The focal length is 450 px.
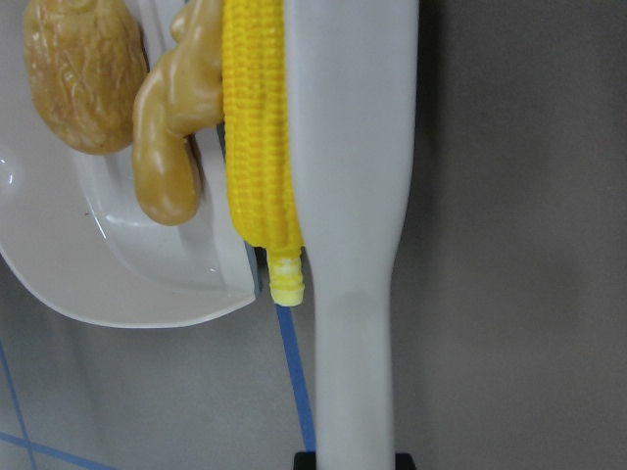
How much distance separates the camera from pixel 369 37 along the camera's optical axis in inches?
4.36

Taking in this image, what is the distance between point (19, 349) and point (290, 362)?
0.355m

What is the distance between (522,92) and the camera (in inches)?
6.74

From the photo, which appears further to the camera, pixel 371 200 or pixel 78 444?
pixel 78 444

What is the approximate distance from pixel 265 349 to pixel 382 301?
0.164m

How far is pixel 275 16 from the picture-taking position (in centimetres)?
15.1

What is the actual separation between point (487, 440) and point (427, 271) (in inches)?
3.22

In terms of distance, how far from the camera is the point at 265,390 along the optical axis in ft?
0.912

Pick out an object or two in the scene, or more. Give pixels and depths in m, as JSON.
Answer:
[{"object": "corn", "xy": [258, 146], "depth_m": 0.161}]

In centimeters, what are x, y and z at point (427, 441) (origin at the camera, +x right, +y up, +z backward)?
(5.6, -10.2, -22.3)

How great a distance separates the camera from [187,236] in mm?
278

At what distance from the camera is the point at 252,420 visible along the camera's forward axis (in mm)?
290

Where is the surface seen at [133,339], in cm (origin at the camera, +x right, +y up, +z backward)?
(-13.8, -8.1, -34.5)

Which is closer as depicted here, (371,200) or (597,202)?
(371,200)

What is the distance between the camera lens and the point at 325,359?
125 millimetres

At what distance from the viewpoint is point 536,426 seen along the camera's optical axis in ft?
0.634

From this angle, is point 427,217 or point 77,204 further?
point 77,204

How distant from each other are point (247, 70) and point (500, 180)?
0.350ft
